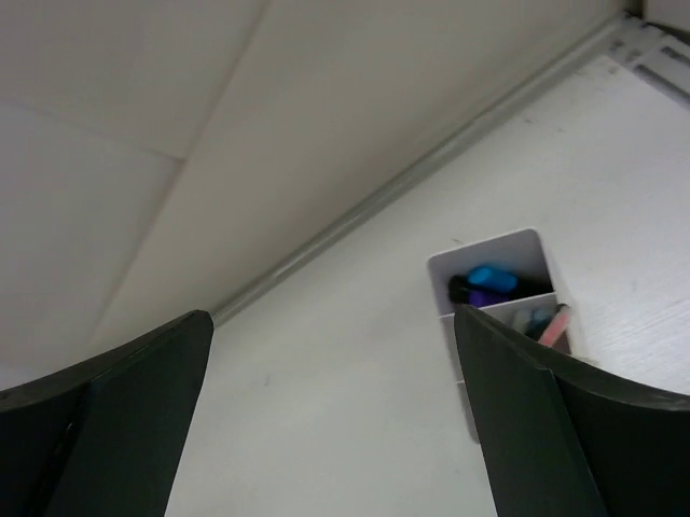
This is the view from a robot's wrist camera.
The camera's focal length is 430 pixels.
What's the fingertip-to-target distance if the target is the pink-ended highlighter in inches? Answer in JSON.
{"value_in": 8.8}
